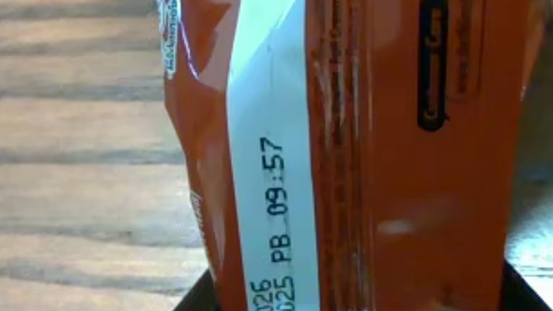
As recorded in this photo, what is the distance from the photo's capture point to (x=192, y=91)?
6.5 cm

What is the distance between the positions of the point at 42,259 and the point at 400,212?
0.084 m

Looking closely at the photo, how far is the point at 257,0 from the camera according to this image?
0.060m

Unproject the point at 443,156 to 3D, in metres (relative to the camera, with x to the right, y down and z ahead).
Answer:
(0.017, 0.000, 0.060)

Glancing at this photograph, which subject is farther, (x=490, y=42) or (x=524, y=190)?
(x=524, y=190)

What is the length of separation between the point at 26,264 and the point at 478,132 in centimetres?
9.8

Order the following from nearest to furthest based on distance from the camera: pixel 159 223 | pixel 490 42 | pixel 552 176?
pixel 490 42 → pixel 552 176 → pixel 159 223

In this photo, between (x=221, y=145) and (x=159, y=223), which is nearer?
(x=221, y=145)

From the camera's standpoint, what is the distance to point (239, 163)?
0.064 meters

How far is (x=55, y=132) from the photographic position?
104 millimetres

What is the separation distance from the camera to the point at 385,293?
67 millimetres

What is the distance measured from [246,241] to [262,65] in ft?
0.066

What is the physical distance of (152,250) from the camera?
113 mm

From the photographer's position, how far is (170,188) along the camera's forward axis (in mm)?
104

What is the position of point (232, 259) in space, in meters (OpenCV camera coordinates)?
(-0.005, 0.012, 0.069)

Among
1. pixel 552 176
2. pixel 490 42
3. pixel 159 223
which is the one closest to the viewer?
pixel 490 42

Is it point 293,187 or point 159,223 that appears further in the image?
point 159,223

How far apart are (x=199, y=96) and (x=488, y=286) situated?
39 millimetres

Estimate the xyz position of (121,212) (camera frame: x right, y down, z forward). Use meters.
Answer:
(-0.027, 0.010, 0.110)

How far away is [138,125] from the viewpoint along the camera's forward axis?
3.90 inches

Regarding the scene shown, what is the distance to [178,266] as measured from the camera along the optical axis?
11.3 centimetres
